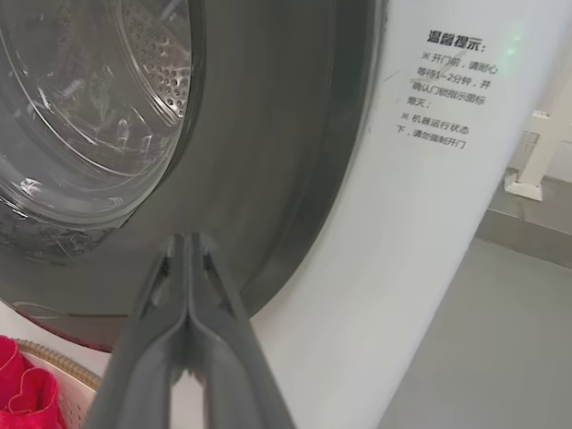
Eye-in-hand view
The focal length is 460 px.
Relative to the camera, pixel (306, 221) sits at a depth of 249mm.
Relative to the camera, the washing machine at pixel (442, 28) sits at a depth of 200mm.
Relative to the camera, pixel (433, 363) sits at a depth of 736mm.
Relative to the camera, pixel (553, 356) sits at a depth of 818mm.
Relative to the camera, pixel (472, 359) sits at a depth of 770mm.
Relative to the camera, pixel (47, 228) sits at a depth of 349mm.
